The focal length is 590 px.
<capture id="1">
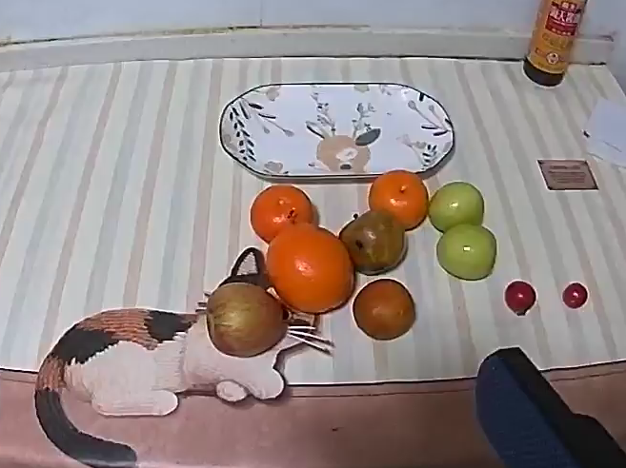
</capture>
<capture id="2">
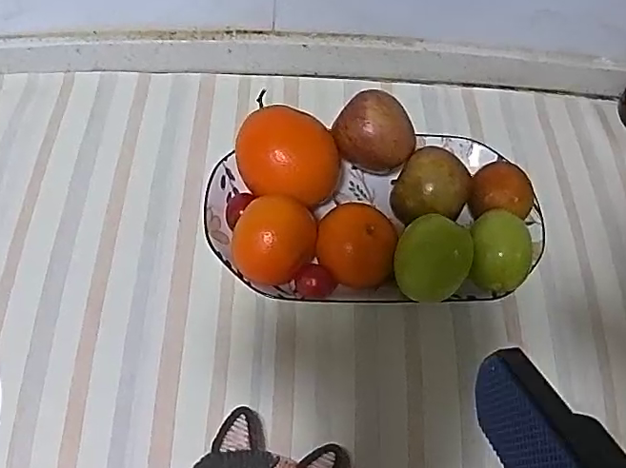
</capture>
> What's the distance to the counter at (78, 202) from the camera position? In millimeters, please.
507 millimetres
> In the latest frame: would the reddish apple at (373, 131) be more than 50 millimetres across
Yes
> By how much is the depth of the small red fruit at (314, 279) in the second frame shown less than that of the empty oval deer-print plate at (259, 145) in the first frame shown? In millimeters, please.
300 millimetres
